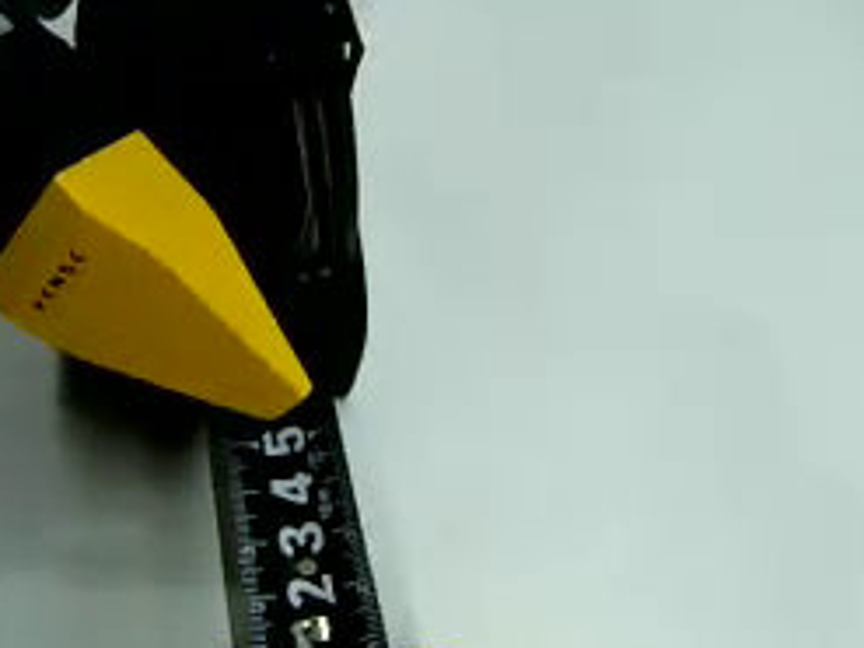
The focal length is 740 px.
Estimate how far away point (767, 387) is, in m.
0.153
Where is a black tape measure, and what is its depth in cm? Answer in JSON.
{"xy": [302, 586], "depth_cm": 11.9}
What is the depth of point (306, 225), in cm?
12.8
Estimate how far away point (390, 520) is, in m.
0.142
